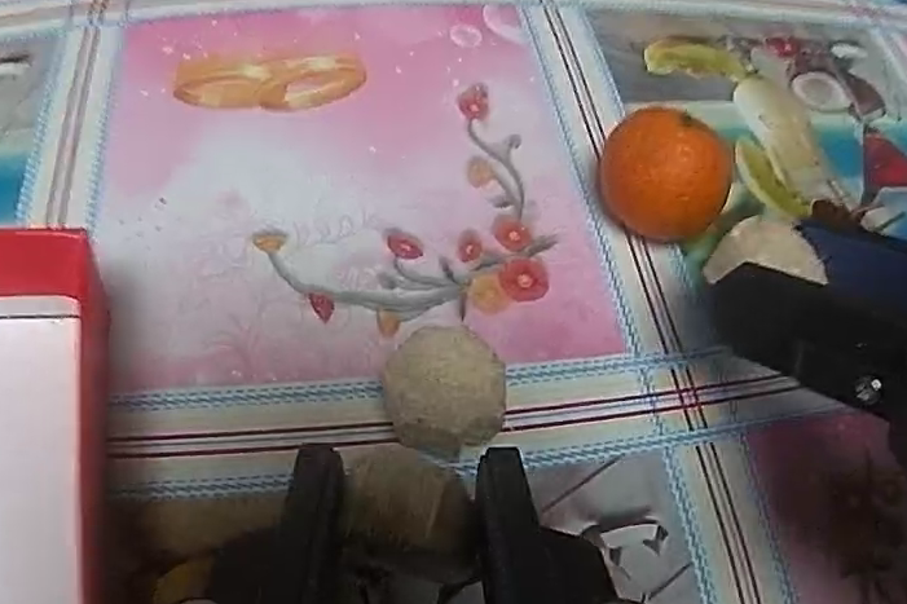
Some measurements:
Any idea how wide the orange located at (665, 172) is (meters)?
About 0.032 m across.
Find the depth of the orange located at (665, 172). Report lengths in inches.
Maybe 7.1 in.
